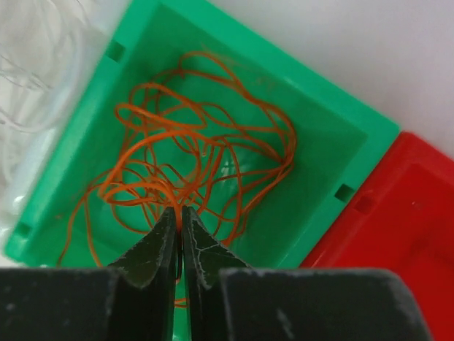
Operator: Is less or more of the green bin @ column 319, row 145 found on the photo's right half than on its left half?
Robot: more
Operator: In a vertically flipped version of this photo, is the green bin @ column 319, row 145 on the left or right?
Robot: right
